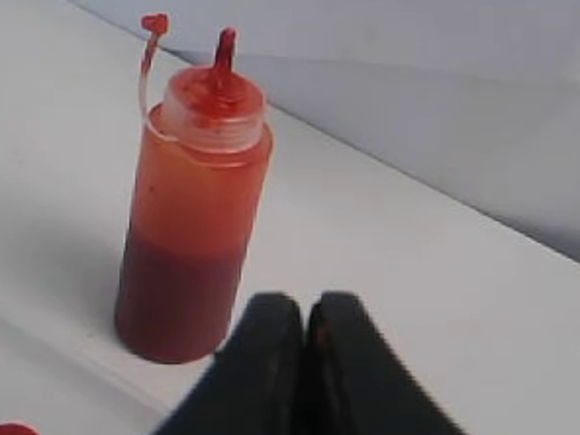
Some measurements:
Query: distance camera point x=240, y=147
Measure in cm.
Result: Roughly 49.1 centimeters.
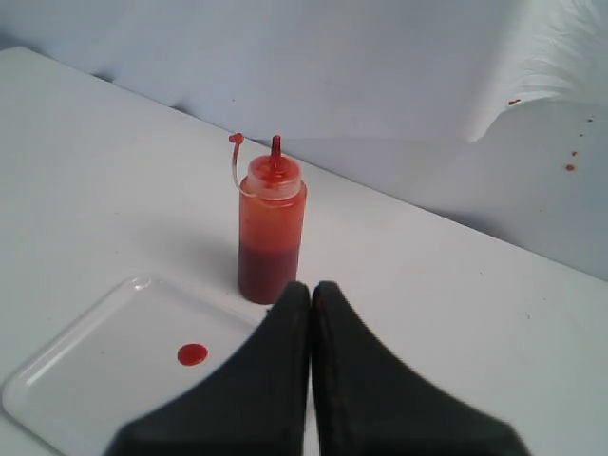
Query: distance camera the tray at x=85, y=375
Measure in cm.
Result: Roughly 45.1 centimeters.
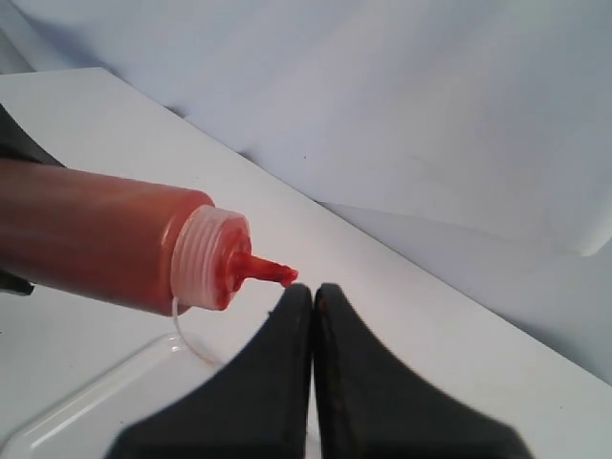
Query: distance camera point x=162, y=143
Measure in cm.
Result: Roughly 83.4 centimeters.
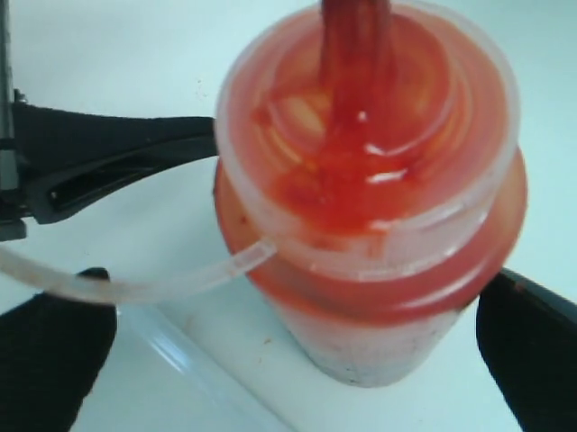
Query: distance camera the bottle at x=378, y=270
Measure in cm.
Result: Roughly 8.2 centimeters.
